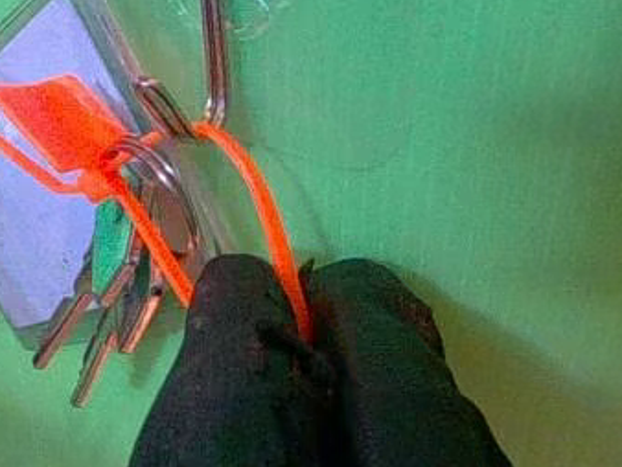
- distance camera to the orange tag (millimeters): 115
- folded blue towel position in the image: Not in this picture
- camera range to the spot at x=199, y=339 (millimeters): 81
